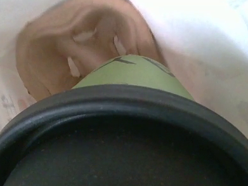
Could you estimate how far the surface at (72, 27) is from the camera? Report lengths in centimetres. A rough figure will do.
19 cm

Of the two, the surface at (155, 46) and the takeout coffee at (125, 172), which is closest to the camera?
The takeout coffee at (125, 172)

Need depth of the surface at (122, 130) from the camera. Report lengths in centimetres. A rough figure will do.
6 cm

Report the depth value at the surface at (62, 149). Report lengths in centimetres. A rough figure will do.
6 cm

